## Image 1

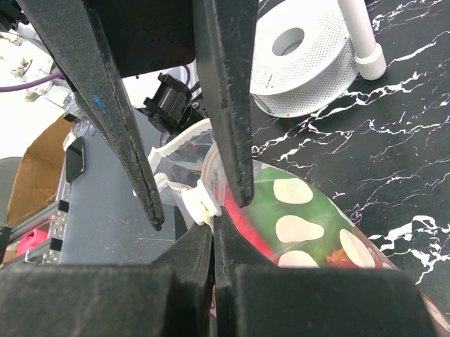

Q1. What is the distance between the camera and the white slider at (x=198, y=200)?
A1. Roughly 5.1 in.

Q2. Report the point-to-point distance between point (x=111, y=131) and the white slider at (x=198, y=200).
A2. Roughly 1.9 in.

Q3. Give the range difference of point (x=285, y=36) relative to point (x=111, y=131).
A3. Roughly 15.5 in.

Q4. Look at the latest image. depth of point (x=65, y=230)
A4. Roughly 30.6 in.

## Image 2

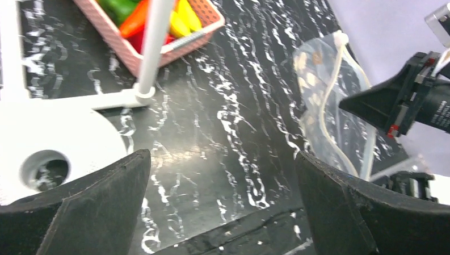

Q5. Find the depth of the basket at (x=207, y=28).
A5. Roughly 18.7 in.

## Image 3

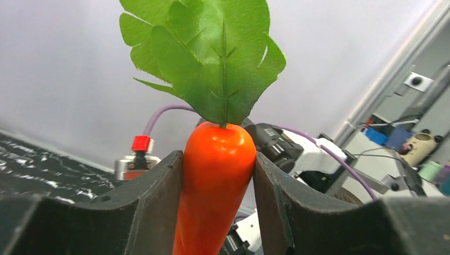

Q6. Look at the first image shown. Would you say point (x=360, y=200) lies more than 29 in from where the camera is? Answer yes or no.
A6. No.

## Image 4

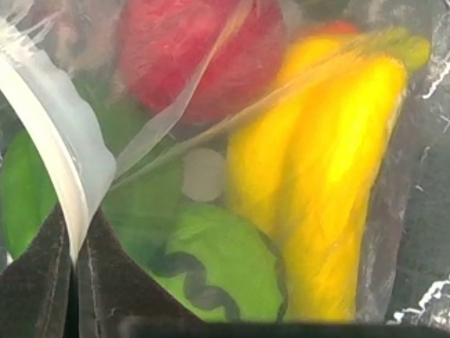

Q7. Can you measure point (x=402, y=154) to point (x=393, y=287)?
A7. Roughly 2.9 in.

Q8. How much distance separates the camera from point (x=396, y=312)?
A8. Roughly 14.4 in.

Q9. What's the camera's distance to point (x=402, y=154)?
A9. Roughly 14.3 in.

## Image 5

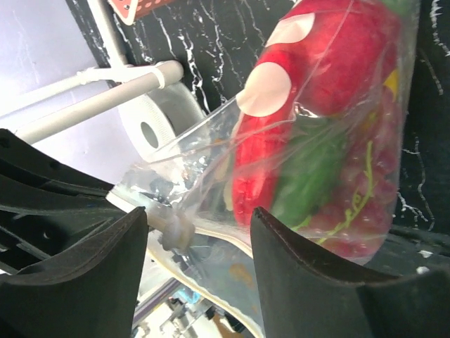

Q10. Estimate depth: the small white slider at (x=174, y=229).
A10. Roughly 5.9 in.

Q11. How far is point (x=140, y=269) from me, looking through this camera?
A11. Roughly 5.1 in.

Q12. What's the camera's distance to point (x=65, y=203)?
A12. Roughly 6.9 in.

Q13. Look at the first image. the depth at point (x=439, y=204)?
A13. Roughly 12.9 in.

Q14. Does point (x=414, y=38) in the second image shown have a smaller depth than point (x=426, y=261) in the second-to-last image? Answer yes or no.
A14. No.

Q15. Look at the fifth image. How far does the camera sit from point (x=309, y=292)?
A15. Roughly 2.8 in.

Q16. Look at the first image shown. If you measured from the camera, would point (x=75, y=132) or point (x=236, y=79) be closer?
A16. Point (x=236, y=79).

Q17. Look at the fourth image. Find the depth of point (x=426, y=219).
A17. Roughly 14.3 in.

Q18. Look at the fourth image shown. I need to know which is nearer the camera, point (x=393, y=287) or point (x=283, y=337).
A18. Point (x=283, y=337).

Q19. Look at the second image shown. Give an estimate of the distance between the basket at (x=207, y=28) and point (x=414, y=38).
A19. Roughly 23.9 in.

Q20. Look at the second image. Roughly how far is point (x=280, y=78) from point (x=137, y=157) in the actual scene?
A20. Roughly 21.4 in.

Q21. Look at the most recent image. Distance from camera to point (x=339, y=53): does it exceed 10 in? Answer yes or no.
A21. No.

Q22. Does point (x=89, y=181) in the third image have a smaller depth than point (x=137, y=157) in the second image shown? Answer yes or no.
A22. No.

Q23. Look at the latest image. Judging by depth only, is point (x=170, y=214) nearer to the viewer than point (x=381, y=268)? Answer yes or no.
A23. Yes.

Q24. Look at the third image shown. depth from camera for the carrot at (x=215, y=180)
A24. Roughly 4.9 in.

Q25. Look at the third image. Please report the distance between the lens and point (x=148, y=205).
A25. Roughly 3.0 in.

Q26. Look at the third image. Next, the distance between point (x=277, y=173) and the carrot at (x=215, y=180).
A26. Roughly 1.4 in.

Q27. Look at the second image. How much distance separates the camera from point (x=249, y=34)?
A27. Roughly 25.0 in.

